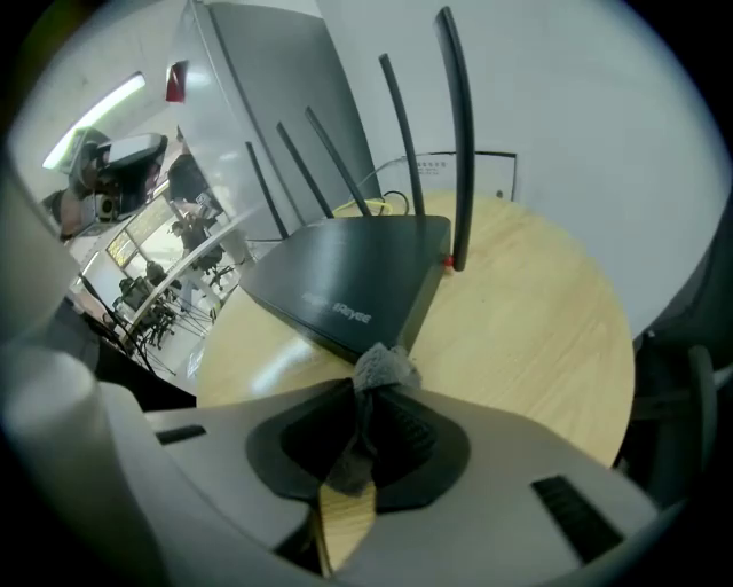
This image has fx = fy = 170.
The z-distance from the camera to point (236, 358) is 17.8 cm.
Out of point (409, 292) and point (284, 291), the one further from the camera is point (284, 291).
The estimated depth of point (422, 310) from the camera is 12.8 cm.
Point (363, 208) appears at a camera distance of 24.6 cm.
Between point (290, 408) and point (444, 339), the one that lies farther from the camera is point (444, 339).
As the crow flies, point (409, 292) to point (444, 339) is 5.1 cm.
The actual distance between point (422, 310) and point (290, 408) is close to 10.6 cm.
